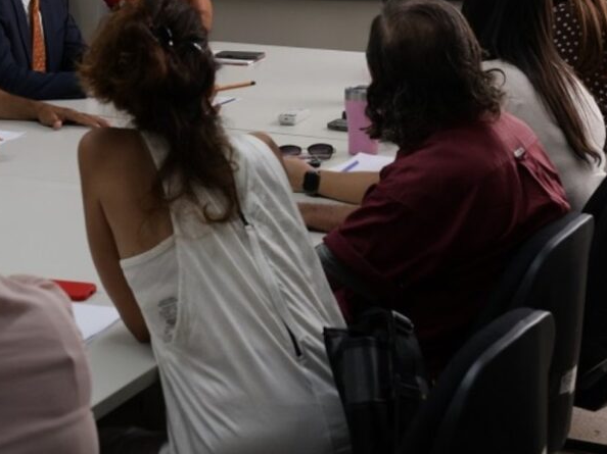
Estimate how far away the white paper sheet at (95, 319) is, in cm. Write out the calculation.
Edges: (74, 318), (119, 318)
Real span ≈ 7.3 cm
Span in pixels = 119 − 74 = 45 px
Focal length ≈ 1260 px
Distance = focal length × real span / span in pixels = 1260 × 7.3 / 45 = 204.4 cm
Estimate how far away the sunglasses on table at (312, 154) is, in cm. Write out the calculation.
Edges: (279, 152), (334, 150)
Real span ≈ 13.8 cm
Span in pixels = √((334 − 279)² + (152 − 150)²) = 55 px
Distance = focal length × real span / span in pixels = 1260 × 13.8 / 55 = 316.1 cm
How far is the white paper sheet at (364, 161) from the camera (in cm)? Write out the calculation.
Edges: (334, 167), (394, 158)
Real span ≈ 14.8 cm
Span in pixels = √((394 − 334)² + (167 − 158)²) = 61 px
Distance = focal length × real span / span in pixels = 1260 × 14.8 / 61 = 305.7 cm
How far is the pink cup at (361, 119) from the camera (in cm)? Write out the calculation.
Edges: (357, 85), (364, 153)
Real span ≈ 17.2 cm
Span in pixels = √((364 − 357)² + (153 − 85)²) = 68 px
Distance = focal length × real span / span in pixels = 1260 × 17.2 / 68 = 318.7 cm
